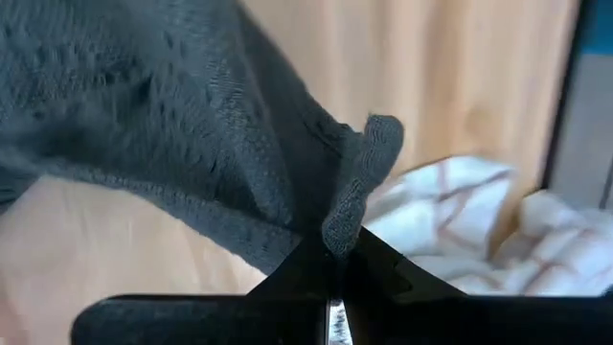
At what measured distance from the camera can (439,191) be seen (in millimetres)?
208

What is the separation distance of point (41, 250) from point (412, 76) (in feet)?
0.70

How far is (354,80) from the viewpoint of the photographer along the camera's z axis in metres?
0.17

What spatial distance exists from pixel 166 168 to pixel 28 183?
56 millimetres

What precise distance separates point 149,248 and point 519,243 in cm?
26.1

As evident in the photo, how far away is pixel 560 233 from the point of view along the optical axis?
227 mm

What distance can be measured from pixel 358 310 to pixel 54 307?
16.2 cm

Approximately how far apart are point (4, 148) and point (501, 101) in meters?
0.27

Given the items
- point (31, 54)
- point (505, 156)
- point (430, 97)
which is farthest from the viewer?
point (505, 156)

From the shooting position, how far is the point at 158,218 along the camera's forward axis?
157 mm

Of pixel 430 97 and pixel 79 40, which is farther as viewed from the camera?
pixel 430 97

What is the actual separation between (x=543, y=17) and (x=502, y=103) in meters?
0.06

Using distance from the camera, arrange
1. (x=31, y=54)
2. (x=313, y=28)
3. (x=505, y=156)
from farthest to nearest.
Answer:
(x=505, y=156) > (x=313, y=28) > (x=31, y=54)

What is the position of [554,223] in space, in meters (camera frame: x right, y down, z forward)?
(0.189, 0.037, 0.236)

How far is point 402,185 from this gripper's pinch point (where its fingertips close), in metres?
0.11

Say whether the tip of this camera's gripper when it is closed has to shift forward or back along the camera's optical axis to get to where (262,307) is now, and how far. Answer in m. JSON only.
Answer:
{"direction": "back", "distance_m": 0.076}

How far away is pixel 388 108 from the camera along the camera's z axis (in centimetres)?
18.4

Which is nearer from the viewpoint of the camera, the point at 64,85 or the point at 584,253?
the point at 64,85

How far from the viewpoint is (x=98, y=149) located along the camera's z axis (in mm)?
131

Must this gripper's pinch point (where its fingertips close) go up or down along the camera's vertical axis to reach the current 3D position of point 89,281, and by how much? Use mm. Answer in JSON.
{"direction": "down", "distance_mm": 34}

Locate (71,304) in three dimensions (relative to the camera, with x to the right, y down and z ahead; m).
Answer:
(-0.120, 0.065, 0.155)

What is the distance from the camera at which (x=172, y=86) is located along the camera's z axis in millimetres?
132

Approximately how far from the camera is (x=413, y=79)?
0.605 ft

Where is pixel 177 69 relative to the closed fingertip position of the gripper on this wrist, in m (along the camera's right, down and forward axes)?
(-0.065, -0.064, 0.020)

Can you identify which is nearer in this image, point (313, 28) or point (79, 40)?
point (79, 40)

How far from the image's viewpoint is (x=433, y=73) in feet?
0.62

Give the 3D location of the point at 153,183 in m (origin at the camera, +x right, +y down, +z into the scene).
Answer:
(-0.070, 0.004, 0.139)
